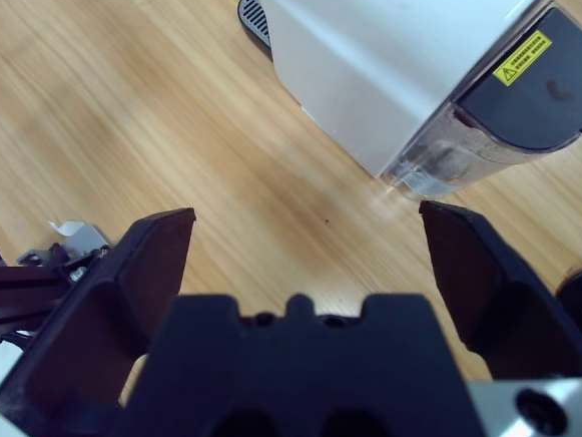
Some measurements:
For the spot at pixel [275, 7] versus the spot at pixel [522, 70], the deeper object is the spot at pixel [275, 7].
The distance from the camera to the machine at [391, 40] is 180 millimeters.
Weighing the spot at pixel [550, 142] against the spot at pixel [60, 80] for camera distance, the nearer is the spot at pixel [550, 142].
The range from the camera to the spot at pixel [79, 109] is 373 millimeters.
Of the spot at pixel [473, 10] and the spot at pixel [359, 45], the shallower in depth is the spot at pixel [473, 10].
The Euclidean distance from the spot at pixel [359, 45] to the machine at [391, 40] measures 28 millimeters.
